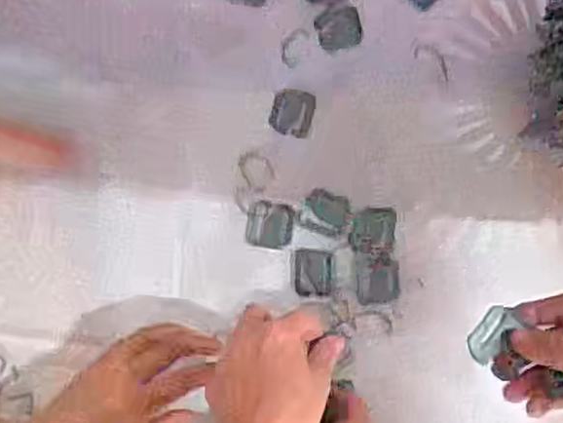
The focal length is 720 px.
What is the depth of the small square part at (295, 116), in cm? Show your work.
Endpoints: (298, 89), (286, 135)
Real span ≈ 4.0 cm
Span in pixels = √((298 - 286)² + (135 - 89)²) = 48 px
Depth = focal length · real span / span in pixels = 720 · 4.0 / 48 = 60.0 cm
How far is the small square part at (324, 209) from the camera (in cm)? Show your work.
Endpoints: (303, 210), (351, 210)
Real span ≈ 4.0 cm
Span in pixels = 351 - 303 = 48 px
Depth = focal length · real span / span in pixels = 720 · 4.0 / 48 = 60.0 cm
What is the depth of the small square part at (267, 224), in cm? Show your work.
Endpoints: (246, 224), (294, 224)
Real span ≈ 4.0 cm
Span in pixels = 294 - 246 = 48 px
Depth = focal length · real span / span in pixels = 720 · 4.0 / 48 = 60.0 cm
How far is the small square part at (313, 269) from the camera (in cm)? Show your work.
Endpoints: (312, 249), (312, 296)
Real span ≈ 4.0 cm
Span in pixels = 296 - 249 = 47 px
Depth = focal length · real span / span in pixels = 720 · 4.0 / 47 = 61.3 cm
